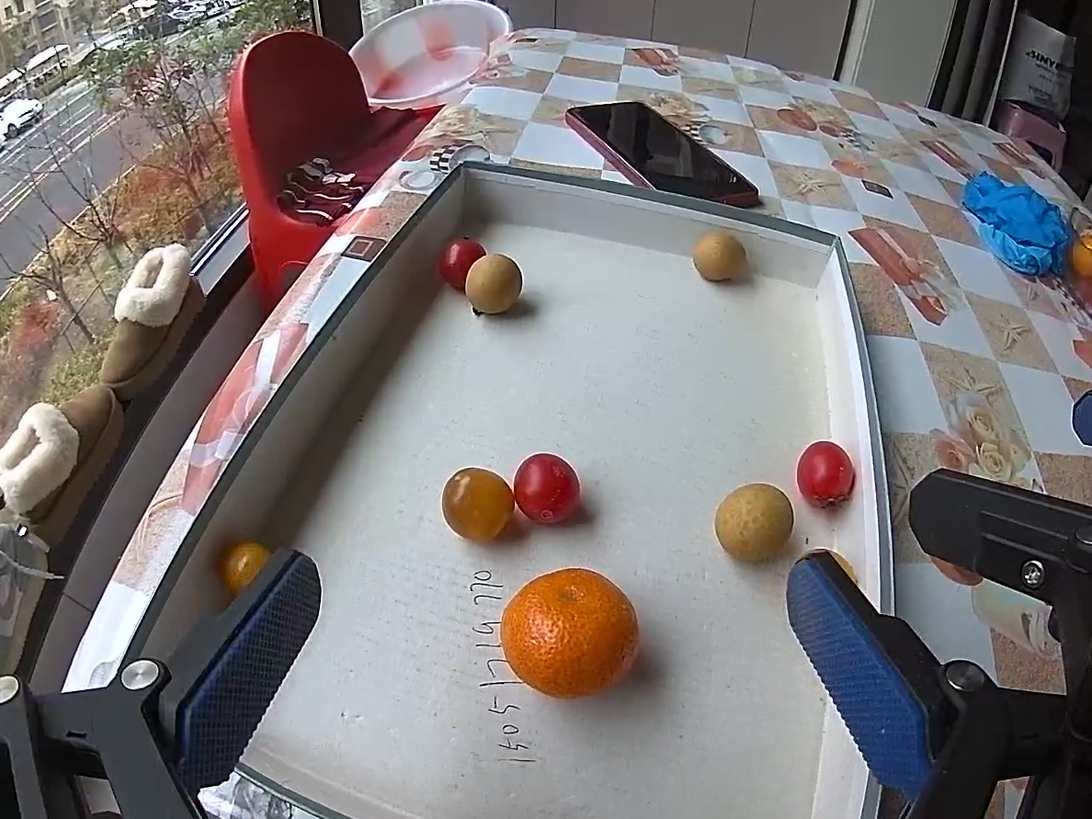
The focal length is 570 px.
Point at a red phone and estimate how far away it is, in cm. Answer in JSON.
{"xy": [636, 138], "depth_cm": 38.3}
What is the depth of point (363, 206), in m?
0.324
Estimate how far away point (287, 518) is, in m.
0.183
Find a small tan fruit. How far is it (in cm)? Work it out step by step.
Pixel: (493, 283)
Opposite edges: (493, 254), (493, 313)
Apparent span = 313 - 254 = 59 px
Actual span ~ 2.7 cm
Distance from the camera = focal length * actual span / apparent span = 570 * 2.7 / 59 = 26.1 cm
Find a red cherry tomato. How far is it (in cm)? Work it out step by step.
Pixel: (544, 486)
Opposite edges: (546, 453), (546, 523)
Apparent span = 523 - 453 = 70 px
Actual span ~ 2.3 cm
Distance from the camera = focal length * actual span / apparent span = 570 * 2.3 / 70 = 18.7 cm
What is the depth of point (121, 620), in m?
0.152
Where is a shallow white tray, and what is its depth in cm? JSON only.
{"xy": [712, 781], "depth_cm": 13.4}
